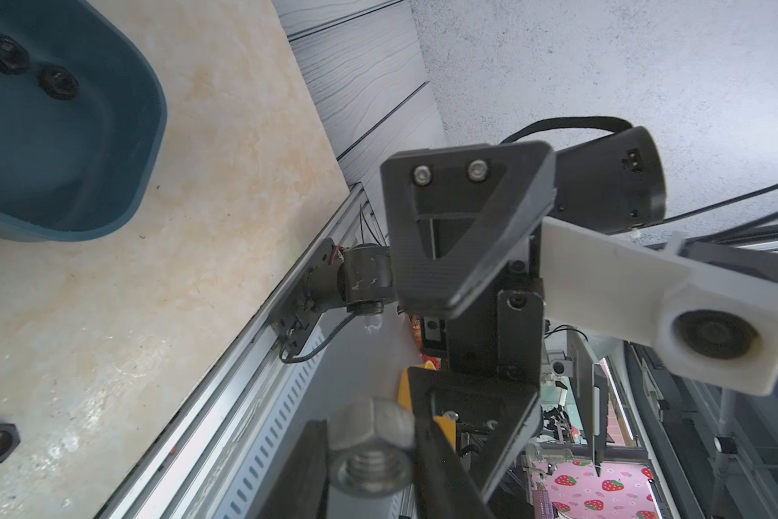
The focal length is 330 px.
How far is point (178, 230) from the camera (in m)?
0.339
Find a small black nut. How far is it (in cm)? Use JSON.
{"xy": [57, 82], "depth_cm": 25.7}
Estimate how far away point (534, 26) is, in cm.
55.5
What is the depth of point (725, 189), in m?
0.604
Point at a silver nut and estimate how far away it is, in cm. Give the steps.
Position in the image: (371, 429)
Edges: (328, 448), (414, 448)
Apparent size = 414 − 328 = 86 px
Physical size ≈ 2.1 cm
Depth = focal length × physical size ÷ apparent size = 330 × 2.1 ÷ 86 = 8.1 cm
